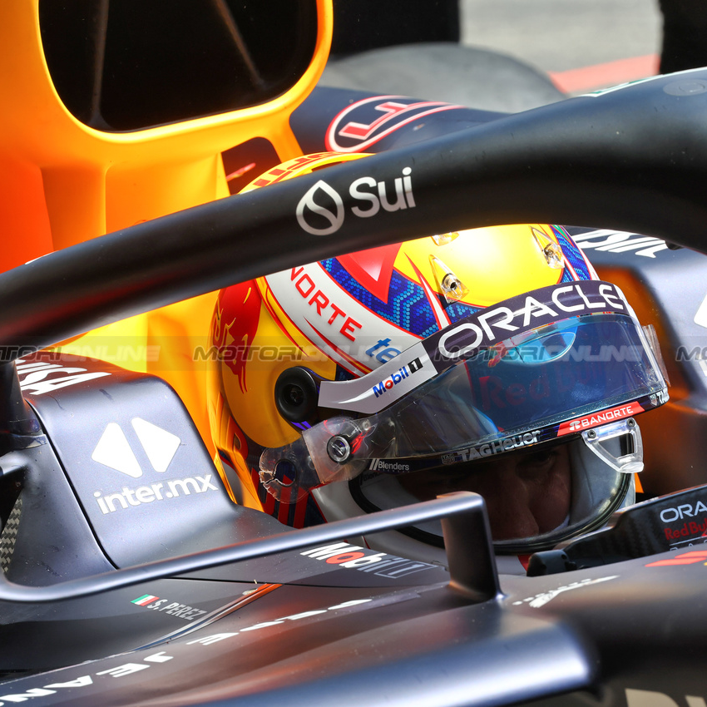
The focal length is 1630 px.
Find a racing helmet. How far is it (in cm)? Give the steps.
Position in the image: (435, 385)
Opposite edges: (213, 376), (664, 395)
Apparent size = sqrt((664 - 213)^2 + (395 - 376)^2) = 451 px
Real size ≈ 31.0 cm
Distance from the camera = focal length * real size / apparent size = 1630 * 31.0 / 451 = 112.0 cm
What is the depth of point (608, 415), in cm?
107.8
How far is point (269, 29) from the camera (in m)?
1.361
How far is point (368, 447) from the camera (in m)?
1.094
